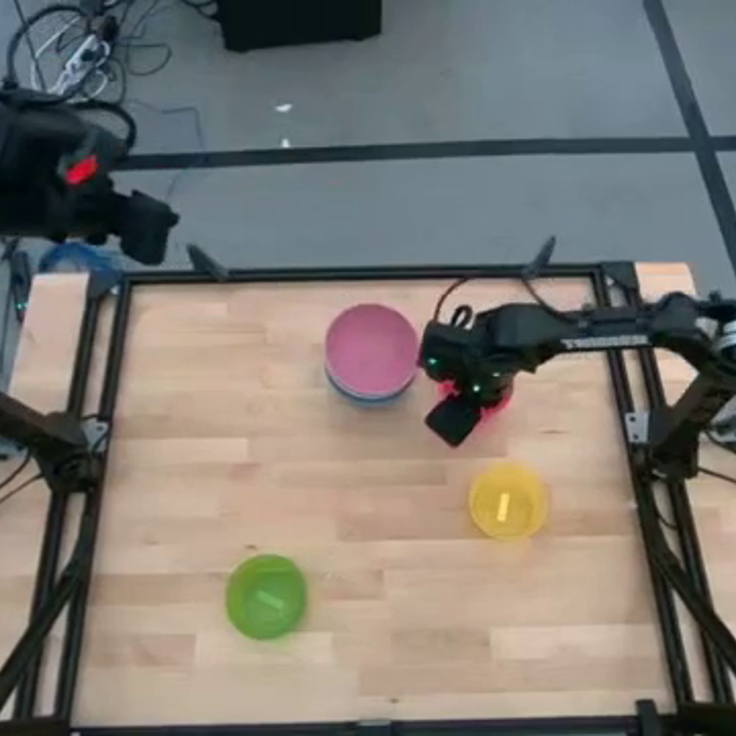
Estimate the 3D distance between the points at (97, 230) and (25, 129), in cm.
13.6
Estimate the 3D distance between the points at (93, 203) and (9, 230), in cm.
8.3
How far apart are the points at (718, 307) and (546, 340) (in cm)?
18.5
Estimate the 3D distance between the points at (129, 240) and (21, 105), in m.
0.14
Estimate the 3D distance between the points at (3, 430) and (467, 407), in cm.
60.8
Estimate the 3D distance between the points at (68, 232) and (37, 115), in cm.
12.3
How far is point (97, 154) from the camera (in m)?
0.61
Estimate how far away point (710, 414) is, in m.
0.81
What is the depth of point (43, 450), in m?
0.88
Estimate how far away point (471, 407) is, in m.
0.95
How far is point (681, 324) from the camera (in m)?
0.68
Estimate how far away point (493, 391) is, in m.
0.89
